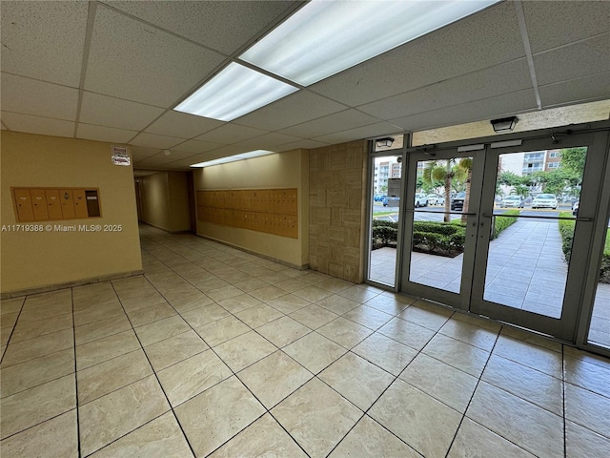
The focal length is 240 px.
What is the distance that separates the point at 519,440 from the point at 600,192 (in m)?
2.34

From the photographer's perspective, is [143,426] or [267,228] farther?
[267,228]

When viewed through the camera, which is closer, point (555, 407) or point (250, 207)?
point (555, 407)

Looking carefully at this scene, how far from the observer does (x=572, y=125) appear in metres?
2.37

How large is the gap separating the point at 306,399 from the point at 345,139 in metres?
3.49

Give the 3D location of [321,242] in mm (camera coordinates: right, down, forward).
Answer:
(326, 270, 4711)

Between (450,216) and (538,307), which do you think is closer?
(538,307)

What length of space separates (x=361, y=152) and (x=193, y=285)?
3.57 meters

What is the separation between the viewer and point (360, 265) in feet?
13.5

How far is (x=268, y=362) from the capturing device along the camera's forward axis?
2.23m

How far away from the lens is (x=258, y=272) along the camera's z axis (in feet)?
15.8

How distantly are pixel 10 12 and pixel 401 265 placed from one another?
421 centimetres

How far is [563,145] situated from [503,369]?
7.50 ft

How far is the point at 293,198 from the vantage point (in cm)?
488

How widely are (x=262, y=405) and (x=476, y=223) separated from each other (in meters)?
3.07

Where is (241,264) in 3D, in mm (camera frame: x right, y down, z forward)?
(-1401, 790, 5336)

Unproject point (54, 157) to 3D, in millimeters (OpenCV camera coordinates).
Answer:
(-3863, -1096, 3727)

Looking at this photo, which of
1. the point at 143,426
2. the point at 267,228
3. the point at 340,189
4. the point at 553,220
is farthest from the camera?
the point at 267,228

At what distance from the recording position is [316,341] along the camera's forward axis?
2.55m

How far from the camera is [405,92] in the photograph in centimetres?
205

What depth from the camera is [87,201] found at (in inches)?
160

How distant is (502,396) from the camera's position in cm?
187

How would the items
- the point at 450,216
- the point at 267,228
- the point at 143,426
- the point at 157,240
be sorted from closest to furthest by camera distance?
the point at 143,426, the point at 450,216, the point at 267,228, the point at 157,240
